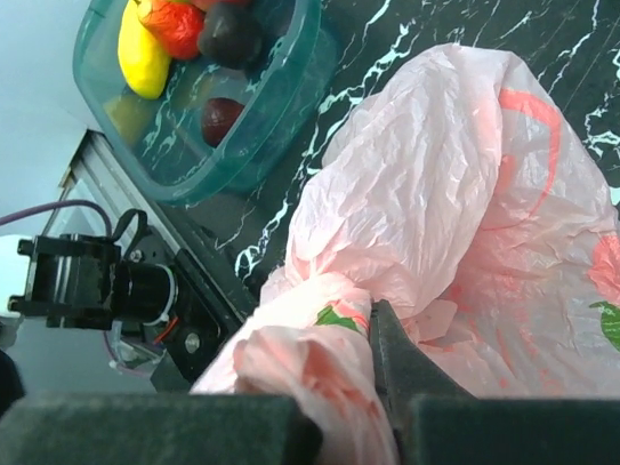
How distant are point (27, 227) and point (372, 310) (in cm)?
76.0

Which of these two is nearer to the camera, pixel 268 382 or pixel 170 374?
pixel 268 382

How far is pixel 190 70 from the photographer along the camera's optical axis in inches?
24.43

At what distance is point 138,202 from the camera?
64.7 cm

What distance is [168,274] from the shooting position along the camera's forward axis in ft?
1.743

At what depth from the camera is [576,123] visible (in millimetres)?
314

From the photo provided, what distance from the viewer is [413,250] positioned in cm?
15.7

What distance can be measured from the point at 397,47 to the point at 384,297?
332 millimetres

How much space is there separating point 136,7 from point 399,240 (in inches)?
22.41

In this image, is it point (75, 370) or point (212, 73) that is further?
point (75, 370)

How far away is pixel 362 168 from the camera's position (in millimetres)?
163

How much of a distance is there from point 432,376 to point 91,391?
0.620 m

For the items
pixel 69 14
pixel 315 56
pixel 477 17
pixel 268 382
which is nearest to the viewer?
pixel 268 382

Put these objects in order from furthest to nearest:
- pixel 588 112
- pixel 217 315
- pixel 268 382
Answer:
1. pixel 217 315
2. pixel 588 112
3. pixel 268 382

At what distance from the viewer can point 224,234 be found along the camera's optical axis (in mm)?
523

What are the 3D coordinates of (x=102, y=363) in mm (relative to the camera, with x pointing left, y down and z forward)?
(244, 157, 617)

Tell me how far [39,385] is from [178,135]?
1.289 feet

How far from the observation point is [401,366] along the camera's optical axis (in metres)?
0.092

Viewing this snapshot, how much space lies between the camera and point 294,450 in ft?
0.126

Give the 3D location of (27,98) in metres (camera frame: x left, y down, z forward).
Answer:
(0.352, -0.168, 0.676)

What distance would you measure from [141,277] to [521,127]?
40.4 centimetres

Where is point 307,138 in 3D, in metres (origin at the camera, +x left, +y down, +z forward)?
(0.001, -0.088, 0.474)

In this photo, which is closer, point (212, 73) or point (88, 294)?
point (88, 294)
